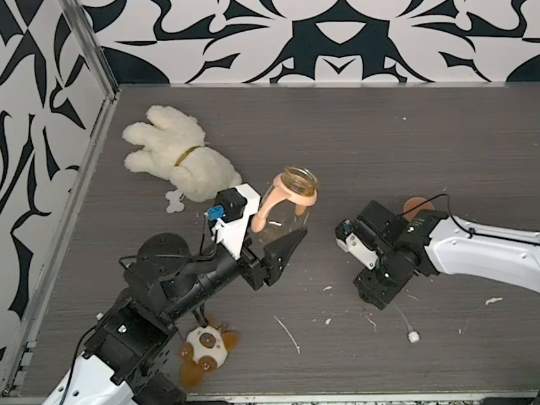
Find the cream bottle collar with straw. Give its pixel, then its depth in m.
(413, 336), 0.835 m
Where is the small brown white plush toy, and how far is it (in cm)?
(207, 348), 80.5 cm
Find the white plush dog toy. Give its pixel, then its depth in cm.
(174, 149), 98.0 cm
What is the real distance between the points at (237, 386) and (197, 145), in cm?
46.6
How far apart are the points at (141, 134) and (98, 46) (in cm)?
32.2
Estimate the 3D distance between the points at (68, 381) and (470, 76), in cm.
108.9
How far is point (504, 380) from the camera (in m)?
0.809
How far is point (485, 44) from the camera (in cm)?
118.7
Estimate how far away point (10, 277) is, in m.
0.897
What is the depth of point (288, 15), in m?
1.112
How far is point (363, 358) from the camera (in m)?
0.827
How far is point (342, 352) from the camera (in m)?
0.830
